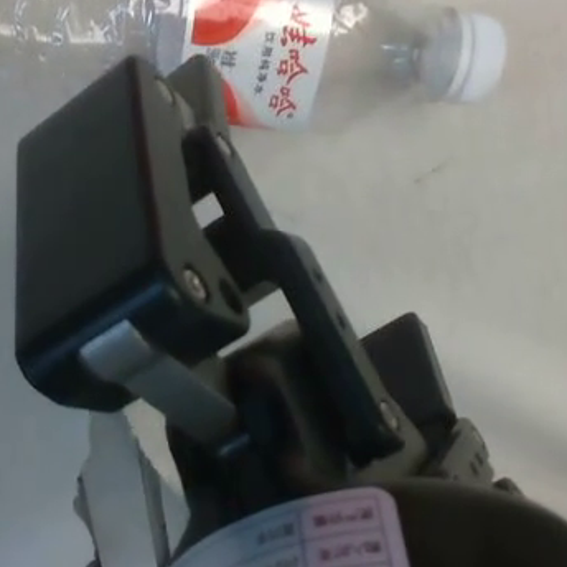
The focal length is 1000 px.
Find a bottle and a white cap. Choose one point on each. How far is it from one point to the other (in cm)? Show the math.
Bottle: pixel (309, 46), depth ≈ 33.5 cm
White cap: pixel (462, 56), depth ≈ 35.9 cm
Offset across the image ≈ 5.8 cm
Depth offset = 35.9 - 33.5 = 2.4 cm
Straight-line distance = sqrt(offset across the image^2 + depth offset^2) = sqrt(5.8^2 + 2.4^2) = 6.3 cm
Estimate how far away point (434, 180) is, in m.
0.438
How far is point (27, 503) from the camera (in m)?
0.534
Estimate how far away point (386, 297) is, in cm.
47.4
